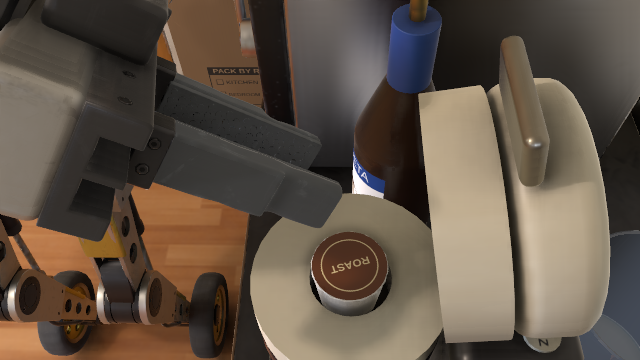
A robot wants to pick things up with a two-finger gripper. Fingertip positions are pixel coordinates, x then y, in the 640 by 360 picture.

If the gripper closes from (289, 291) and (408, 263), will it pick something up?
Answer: No

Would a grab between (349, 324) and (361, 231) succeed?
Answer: Yes

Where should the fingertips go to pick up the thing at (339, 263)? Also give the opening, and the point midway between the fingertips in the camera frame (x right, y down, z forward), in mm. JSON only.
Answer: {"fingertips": [[331, 216], [374, 339]], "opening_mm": 84, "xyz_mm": [19, 56, 337]}

